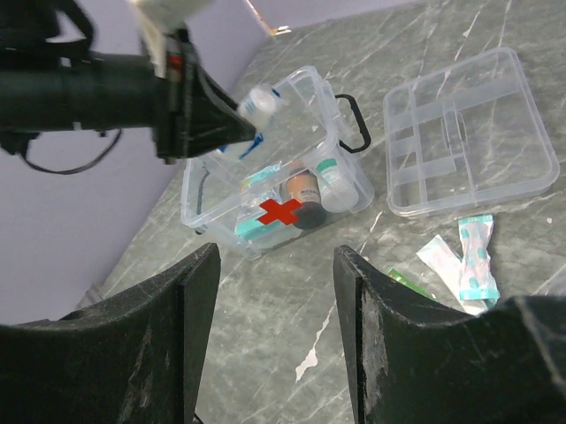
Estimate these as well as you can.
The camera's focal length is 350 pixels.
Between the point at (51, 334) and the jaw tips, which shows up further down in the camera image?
the point at (51, 334)
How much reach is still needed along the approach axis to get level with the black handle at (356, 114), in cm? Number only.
27.3
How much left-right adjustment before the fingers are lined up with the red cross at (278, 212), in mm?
11 left
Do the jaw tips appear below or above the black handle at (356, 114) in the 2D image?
below
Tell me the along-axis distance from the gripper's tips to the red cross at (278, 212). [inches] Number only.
7.2
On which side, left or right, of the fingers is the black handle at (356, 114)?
right
